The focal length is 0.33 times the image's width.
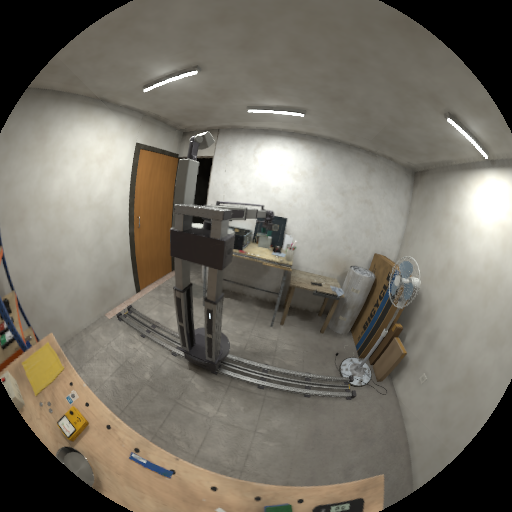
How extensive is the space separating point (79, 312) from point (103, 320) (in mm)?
358

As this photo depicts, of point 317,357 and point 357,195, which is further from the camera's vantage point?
point 357,195

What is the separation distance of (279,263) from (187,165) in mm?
1279

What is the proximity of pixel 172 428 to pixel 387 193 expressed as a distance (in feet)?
11.036

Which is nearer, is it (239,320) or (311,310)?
(239,320)

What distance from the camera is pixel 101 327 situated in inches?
51.35

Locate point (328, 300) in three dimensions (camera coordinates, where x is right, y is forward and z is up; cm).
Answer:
(109.8, 237.6, -67.4)

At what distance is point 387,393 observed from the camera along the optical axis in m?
1.023

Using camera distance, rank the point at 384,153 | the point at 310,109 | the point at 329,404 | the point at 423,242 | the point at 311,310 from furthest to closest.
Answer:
the point at 311,310 > the point at 384,153 > the point at 423,242 > the point at 310,109 > the point at 329,404

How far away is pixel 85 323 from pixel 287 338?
2508 mm

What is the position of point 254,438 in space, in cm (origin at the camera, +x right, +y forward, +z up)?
(-1.1, 74.5, -135.0)

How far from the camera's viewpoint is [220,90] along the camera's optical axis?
993 mm

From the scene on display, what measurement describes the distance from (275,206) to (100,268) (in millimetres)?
2346

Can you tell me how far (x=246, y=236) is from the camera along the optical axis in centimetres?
194.7

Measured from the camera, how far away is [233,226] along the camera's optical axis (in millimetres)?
2389

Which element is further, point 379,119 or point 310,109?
point 310,109

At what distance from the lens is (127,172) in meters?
1.469

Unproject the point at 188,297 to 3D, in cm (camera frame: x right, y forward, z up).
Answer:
(-46.5, 109.3, -28.6)

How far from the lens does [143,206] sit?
1920 mm

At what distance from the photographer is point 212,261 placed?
893 millimetres

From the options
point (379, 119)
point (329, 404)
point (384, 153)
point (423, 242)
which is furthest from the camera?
point (384, 153)

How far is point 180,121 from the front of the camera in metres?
1.668

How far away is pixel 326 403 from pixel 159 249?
300.8cm
